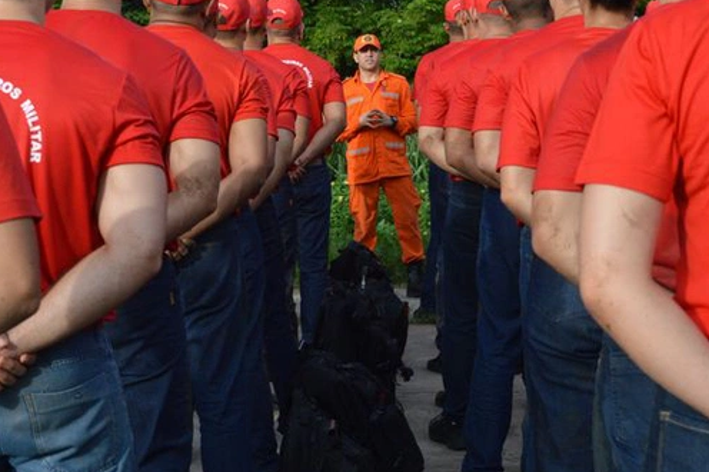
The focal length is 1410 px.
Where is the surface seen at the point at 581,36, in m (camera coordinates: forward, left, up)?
(4.17, -0.67, 0.59)

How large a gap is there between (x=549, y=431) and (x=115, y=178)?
184cm

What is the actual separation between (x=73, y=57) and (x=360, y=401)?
2913 mm

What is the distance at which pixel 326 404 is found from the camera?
222 inches

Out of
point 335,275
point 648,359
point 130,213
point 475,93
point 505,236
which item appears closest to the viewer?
point 648,359

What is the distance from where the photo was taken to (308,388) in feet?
18.2

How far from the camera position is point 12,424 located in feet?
9.90

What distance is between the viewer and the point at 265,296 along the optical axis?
7.05 meters

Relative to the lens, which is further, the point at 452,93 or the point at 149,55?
the point at 452,93

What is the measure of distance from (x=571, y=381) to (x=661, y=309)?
2.14 meters

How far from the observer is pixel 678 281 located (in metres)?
2.24

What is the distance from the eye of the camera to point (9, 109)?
10.0ft

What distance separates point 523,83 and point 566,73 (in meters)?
0.25

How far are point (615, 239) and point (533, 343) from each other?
7.23 ft

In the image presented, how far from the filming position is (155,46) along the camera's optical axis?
4096 mm

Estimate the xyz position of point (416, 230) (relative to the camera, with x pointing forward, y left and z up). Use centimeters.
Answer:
(1222, -54, 4)

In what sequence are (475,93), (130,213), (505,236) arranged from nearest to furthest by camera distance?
(130,213), (505,236), (475,93)

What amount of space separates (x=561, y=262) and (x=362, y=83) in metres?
9.22

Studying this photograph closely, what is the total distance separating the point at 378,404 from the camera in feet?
19.7

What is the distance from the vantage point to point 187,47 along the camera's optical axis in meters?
5.35

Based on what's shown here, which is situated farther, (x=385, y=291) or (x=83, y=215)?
(x=385, y=291)

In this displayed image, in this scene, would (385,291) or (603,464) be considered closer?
(603,464)

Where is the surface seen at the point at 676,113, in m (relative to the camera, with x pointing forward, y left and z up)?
(2.14, -0.49, 0.19)
